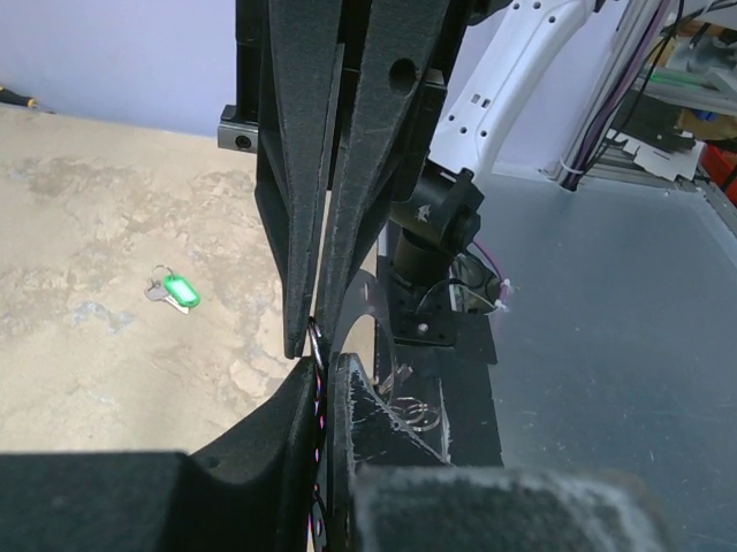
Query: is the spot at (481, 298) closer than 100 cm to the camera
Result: Yes.
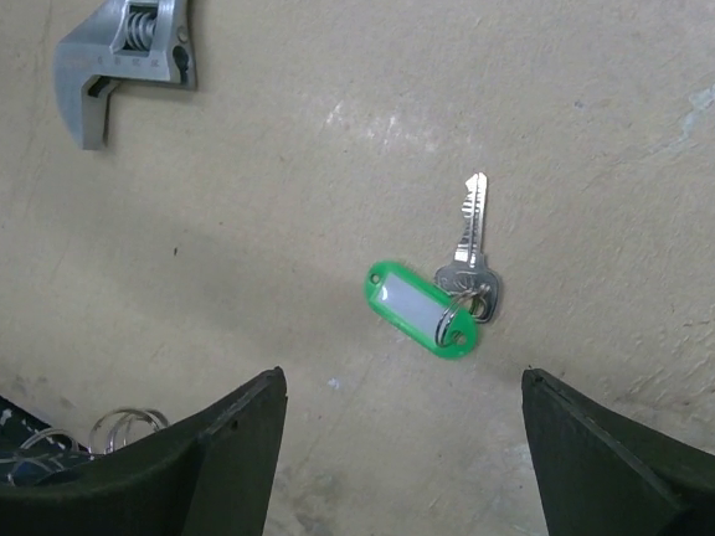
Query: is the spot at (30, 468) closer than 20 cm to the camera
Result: No.
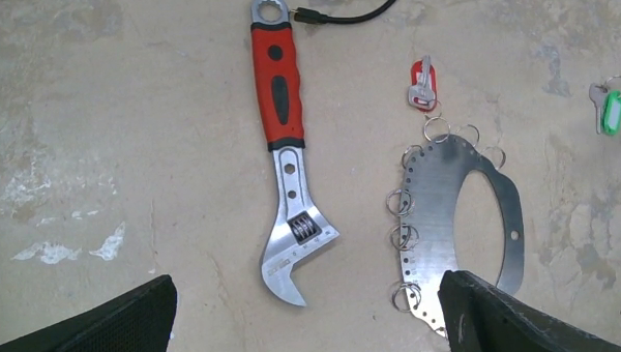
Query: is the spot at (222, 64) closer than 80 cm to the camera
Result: Yes.
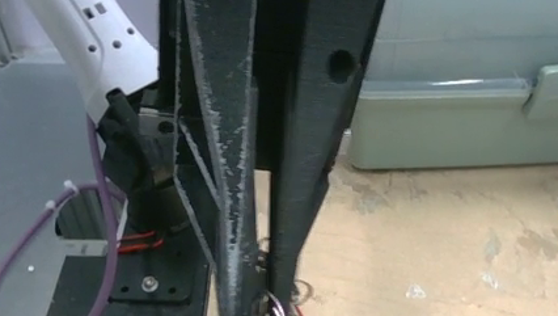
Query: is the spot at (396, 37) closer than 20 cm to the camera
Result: No.
